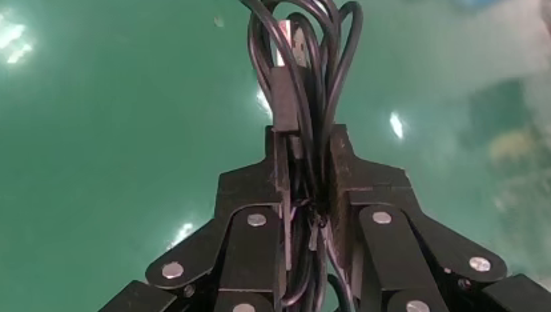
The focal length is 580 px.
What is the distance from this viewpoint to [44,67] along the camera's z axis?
557 mm

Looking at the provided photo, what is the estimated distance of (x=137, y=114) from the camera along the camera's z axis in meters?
0.636

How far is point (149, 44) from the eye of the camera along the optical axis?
2.228ft

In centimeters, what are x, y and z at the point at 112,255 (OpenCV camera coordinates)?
(-15.8, 9.6, 56.5)

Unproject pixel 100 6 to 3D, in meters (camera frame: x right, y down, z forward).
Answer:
(-0.192, -0.165, 0.631)

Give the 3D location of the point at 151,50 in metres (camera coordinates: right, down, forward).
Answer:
(-0.146, -0.125, 0.679)

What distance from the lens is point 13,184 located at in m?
0.504

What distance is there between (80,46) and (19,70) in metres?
0.079

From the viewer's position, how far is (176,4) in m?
0.736

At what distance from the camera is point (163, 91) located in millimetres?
678

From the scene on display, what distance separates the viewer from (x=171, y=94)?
2.257ft

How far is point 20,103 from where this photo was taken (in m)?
0.528

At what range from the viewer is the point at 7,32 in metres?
0.534
